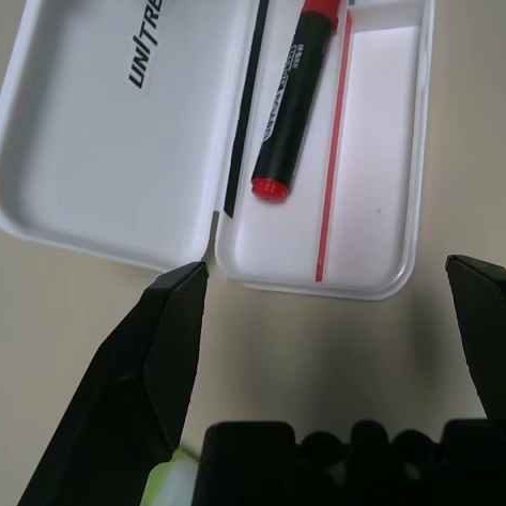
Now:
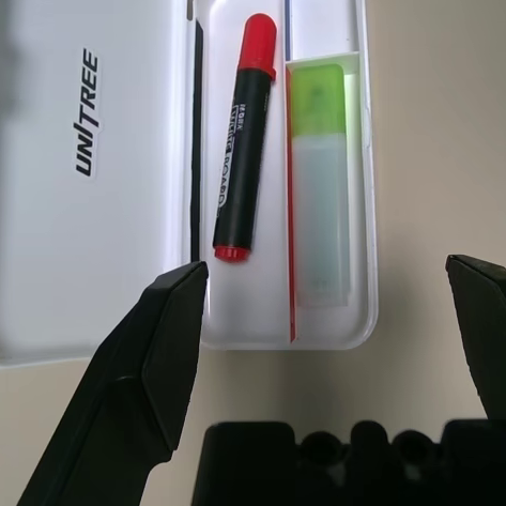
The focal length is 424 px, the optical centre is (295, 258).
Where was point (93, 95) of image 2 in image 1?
[156, 16]
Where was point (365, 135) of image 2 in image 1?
[422, 83]
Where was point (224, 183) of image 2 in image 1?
[271, 118]
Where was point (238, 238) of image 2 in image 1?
[277, 175]
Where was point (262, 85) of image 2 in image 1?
[323, 29]
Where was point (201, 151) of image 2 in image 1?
[254, 93]
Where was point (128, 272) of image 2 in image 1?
[165, 190]
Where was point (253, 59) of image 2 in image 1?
[317, 3]
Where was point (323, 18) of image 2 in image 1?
out of view
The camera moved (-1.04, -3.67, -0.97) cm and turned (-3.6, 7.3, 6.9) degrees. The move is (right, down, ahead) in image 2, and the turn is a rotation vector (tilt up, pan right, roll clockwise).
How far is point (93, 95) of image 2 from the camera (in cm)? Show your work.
Same point in image 1: (156, 16)
Lens distortion: small
With the camera's turn undone = (156, 16) rotated by (3.6, -7.3, -6.9) degrees = (53, -12)
Parallax in y = -12 - 95 = -107 px
Pixels from centre = -12 - 258 = -270 px
Depth = (focal length × move down - pixels from centre × move ahead) / parallax = (424 × (-3.67) - (-270) × (-0.97)) / (-107) = (-1556.08 - 261.9) / (-107) = -1817.98 / (-107) = 17.0 cm
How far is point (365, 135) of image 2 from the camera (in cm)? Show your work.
Same point in image 1: (422, 83)
Lens distortion: small
With the camera's turn undone = (422, 83) rotated by (3.6, -7.3, -6.9) degrees = (345, 45)
Parallax in y = 45 - 135 = -90 px
Pixels from centre = 45 - 258 = -213 px
Depth = (focal length × move down - pixels from centre × move ahead) / parallax = (424 × (-3.67) - (-213) × (-0.97)) / (-90) = (-1556.08 - 206.61) / (-90) = -1762.69 / (-90) = 19.6 cm
